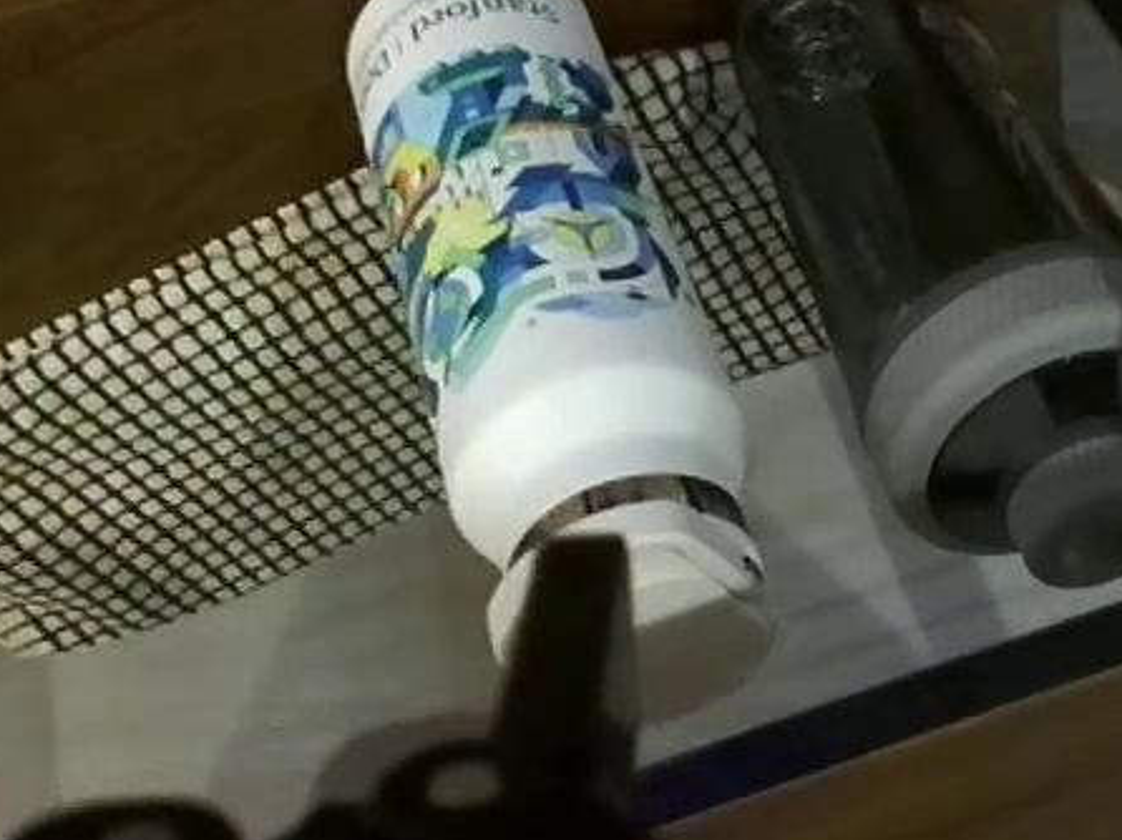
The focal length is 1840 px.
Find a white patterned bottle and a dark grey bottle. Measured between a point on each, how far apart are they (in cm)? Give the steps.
White patterned bottle: at (552, 250), depth ≈ 46.8 cm
Dark grey bottle: at (914, 210), depth ≈ 49.5 cm
Gap in the image plane ≈ 9.5 cm
Depth gap = 49.5 - 46.8 = 2.7 cm
Total distance = sqrt(gap in the image plane^2 + depth gap^2) = sqrt(9.5^2 + 2.7^2) = 9.9 cm
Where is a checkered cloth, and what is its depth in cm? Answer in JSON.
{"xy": [182, 446], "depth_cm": 67.0}
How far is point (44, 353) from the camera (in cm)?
62.4
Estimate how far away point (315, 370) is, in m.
0.662
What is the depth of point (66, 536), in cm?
68.5
